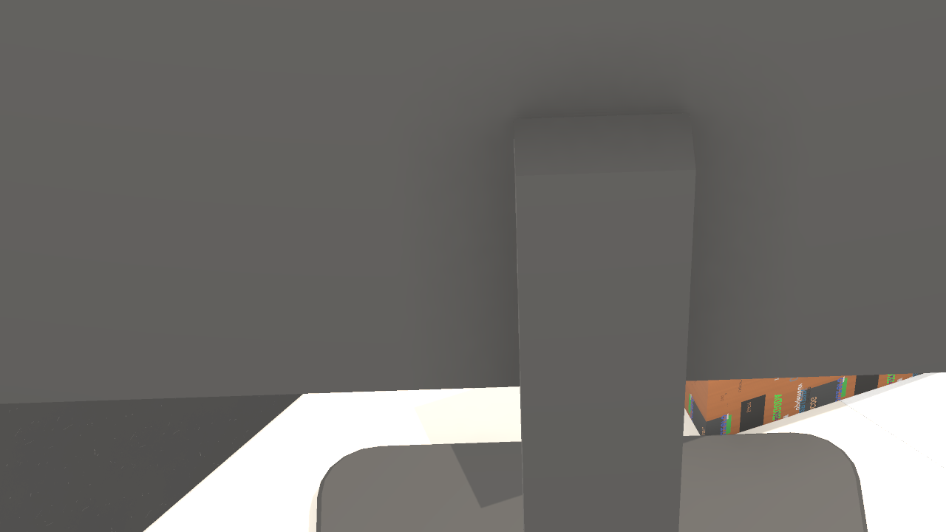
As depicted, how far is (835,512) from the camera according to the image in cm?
104.2

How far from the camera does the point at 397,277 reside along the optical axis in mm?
868

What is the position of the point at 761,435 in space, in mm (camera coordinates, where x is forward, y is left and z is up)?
(1070, -118, -70)

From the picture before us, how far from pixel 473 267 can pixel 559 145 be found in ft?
0.249

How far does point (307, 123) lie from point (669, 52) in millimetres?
115

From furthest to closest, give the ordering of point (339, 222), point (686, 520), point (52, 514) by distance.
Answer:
point (52, 514), point (686, 520), point (339, 222)

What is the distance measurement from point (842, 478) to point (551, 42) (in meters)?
0.329

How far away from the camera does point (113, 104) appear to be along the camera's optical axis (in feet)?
2.649

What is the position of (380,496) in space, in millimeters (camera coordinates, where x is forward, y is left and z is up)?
(1054, 38, -93)

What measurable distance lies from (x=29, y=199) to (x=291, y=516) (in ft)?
0.868

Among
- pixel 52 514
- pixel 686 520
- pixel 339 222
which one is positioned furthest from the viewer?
pixel 52 514

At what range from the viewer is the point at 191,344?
89.1cm

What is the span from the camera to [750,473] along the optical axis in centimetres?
105.7

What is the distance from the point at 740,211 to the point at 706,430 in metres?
0.241

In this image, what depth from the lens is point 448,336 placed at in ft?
2.921

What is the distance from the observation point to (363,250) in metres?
0.858

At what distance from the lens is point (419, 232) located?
0.852 m

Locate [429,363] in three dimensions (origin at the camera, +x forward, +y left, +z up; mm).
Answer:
(900, 15, -34)

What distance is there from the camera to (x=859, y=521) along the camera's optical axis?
3.409ft

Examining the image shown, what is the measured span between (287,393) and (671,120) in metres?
0.185

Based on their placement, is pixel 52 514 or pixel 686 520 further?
pixel 52 514

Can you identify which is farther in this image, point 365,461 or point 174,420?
point 174,420

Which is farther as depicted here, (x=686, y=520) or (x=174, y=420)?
(x=174, y=420)
